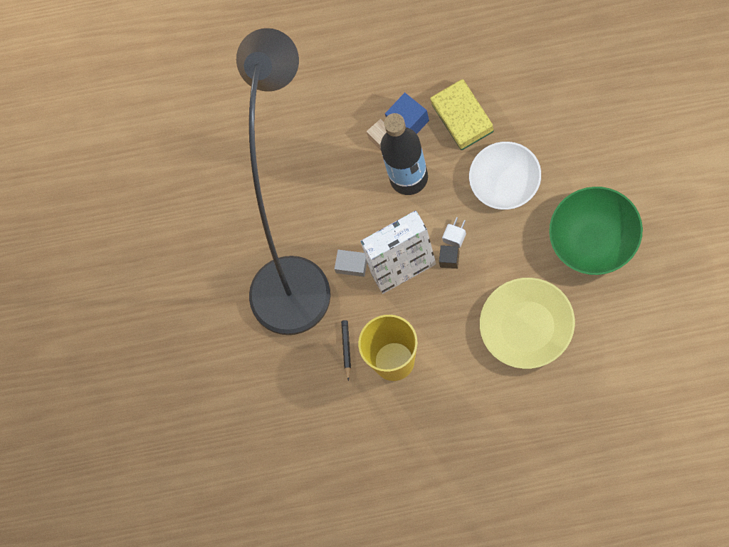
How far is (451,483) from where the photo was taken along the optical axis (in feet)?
14.091

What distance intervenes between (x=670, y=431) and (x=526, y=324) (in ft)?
0.894

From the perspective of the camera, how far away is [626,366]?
14.183 feet

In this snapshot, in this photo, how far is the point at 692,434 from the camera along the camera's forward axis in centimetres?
427.9

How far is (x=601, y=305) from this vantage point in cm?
435.6

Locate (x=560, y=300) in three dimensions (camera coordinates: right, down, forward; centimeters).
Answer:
(29.5, 4.0, 434.7)

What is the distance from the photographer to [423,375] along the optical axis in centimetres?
435.2

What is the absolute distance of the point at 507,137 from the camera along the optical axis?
4457 millimetres

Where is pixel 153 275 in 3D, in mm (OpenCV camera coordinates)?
(-325, 3, 4448)

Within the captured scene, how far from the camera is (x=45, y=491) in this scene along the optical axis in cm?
435.9

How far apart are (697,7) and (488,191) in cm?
44.0

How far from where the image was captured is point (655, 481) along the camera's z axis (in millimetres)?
4264

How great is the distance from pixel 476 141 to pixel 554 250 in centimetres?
23.3

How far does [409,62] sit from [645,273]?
50.6 cm
